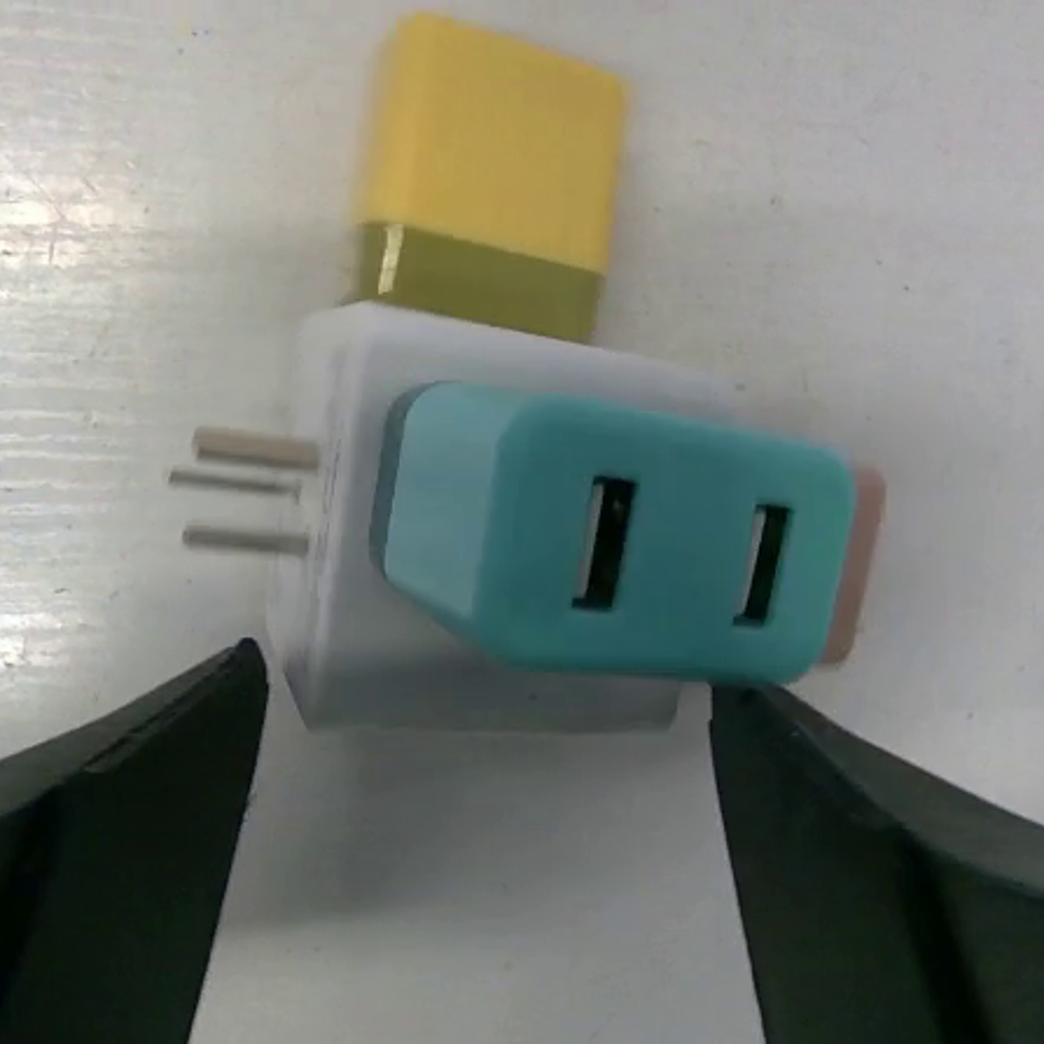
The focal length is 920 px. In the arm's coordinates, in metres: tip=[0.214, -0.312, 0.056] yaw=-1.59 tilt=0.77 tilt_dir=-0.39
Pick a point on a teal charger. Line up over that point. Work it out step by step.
Teal charger: at (587, 536)
Going straight down, the gripper lands at: (488, 675)
Error right in the image ~ -0.008 m, after correcting for the viewing angle (in raw pixels, the point is right of the landing spot)
Error up in the image ~ 0.031 m
Image right, in the arm's axes = (cos(yaw), sin(yaw)) = (cos(-1.59), sin(-1.59)) = (-0.019, -1.000)
Image up, in the arm's axes = (-sin(yaw), cos(yaw)) = (1.000, -0.019)
Move = error right * image right + error up * image up = -0.008 * (-0.019, -1.000) + 0.031 * (1.000, -0.019) = (0.031, 0.007) m
Target = tip + move = (0.214, -0.312) + (0.031, 0.007) = (0.245, -0.305) m
Distance to move = sqrt(0.031**2 + 0.007**2) = 0.032 m
Already lined up (within 0.02 m)? 0.032 >= 0.02, so no
